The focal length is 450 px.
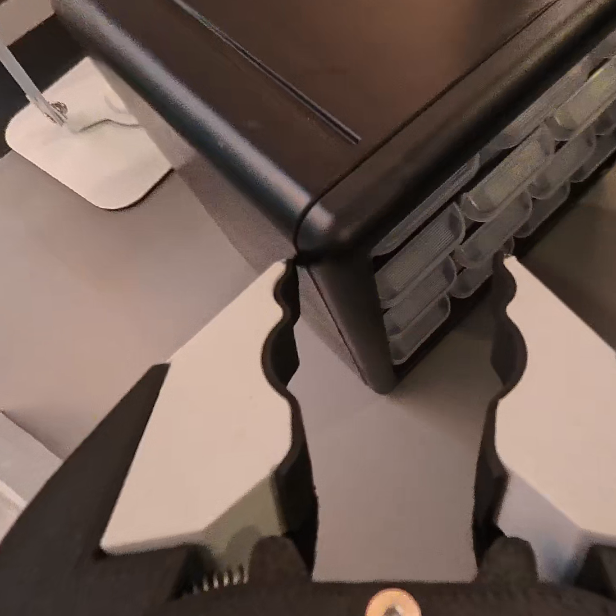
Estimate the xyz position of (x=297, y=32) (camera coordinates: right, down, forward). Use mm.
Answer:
(-2, -88, 148)

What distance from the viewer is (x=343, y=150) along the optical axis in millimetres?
128

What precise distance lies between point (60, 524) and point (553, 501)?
6.9cm

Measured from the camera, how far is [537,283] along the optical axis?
4.14 inches

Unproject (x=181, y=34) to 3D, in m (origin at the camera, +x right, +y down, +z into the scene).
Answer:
(-0.039, -0.089, 0.158)

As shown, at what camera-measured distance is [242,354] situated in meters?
0.097

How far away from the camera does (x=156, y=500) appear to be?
0.071 m

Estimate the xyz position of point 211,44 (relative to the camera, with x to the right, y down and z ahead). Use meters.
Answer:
(-0.029, -0.084, 0.153)

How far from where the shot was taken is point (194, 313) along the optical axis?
37.0cm

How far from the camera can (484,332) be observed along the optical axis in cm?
31.0

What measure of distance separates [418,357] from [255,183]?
196 millimetres

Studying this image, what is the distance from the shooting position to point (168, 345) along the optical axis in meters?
0.364

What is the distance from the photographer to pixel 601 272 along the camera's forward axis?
0.999ft

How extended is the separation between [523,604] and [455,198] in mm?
139

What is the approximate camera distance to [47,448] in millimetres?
353
